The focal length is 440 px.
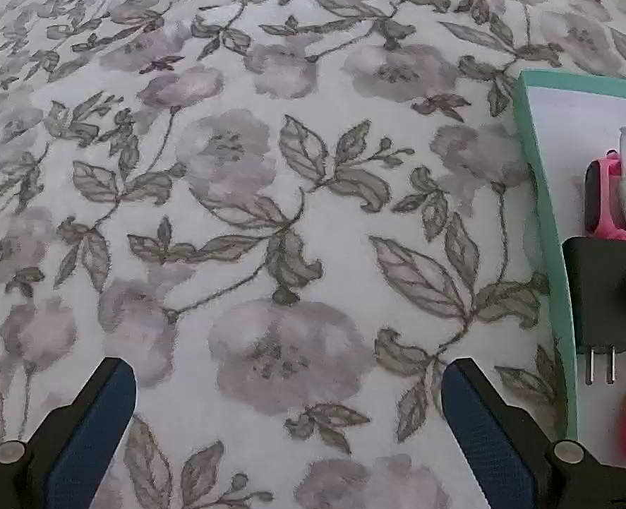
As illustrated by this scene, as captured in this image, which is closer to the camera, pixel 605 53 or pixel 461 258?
pixel 461 258

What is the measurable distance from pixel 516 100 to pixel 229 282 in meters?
0.201

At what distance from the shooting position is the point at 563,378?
179 millimetres

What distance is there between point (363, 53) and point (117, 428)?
0.913ft

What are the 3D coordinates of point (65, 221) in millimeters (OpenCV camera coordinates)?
(-164, -22, 255)

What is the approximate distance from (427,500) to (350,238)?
13.6 cm

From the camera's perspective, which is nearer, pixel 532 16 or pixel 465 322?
pixel 465 322

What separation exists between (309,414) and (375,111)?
0.182m

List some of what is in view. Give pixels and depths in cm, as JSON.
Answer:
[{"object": "floral blanket", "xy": [217, 186], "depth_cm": 25.1}, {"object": "tray", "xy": [535, 157], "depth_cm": 20.8}]

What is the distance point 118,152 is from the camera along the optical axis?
0.274m

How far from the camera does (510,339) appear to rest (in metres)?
0.193

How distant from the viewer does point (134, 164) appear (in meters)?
0.267

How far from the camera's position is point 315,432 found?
18.7cm

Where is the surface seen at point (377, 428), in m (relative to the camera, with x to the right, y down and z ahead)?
(0.030, 0.079, 0.185)

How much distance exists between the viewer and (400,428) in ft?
0.602

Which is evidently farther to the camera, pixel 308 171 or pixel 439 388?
pixel 308 171

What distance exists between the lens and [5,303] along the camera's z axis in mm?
234

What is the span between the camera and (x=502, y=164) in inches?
9.19
